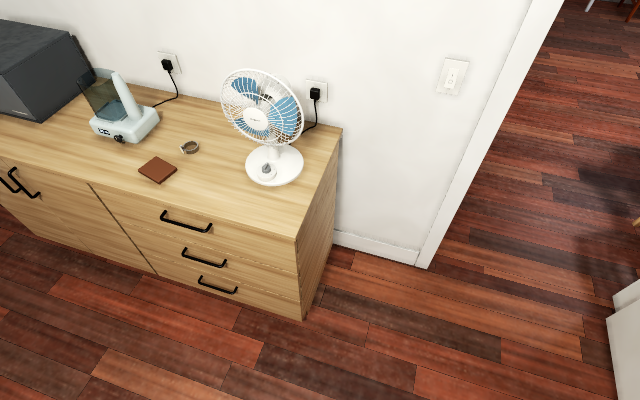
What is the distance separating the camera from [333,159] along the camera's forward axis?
142.2 centimetres

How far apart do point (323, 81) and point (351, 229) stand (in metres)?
0.892

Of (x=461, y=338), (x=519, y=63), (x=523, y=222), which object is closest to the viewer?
(x=519, y=63)

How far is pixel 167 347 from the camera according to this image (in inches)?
66.39

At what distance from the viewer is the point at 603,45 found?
3.566m

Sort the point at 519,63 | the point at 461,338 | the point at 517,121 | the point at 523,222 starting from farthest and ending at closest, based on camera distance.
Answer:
the point at 517,121, the point at 523,222, the point at 461,338, the point at 519,63

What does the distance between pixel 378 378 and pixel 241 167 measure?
3.742 ft

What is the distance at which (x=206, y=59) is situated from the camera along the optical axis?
1362mm

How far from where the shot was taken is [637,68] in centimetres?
329.3

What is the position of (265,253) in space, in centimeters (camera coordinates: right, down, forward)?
(-19.5, 19.1, 125.0)

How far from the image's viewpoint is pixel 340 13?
107.3cm

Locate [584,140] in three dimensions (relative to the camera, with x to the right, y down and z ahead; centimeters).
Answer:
(200.2, -45.0, 264.7)

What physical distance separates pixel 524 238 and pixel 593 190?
2.336ft

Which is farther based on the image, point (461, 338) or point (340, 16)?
point (461, 338)

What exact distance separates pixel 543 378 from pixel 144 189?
74.25 inches

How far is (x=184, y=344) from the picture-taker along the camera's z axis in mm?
1696

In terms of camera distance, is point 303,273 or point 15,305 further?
point 15,305

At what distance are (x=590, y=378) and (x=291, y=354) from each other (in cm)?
138.6

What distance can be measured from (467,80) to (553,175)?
175.5 cm

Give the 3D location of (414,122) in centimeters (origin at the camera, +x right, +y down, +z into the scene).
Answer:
(34.6, -28.4, 128.2)

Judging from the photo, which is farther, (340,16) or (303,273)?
(303,273)

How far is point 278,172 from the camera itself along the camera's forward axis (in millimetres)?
1211

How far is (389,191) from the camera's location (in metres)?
1.598
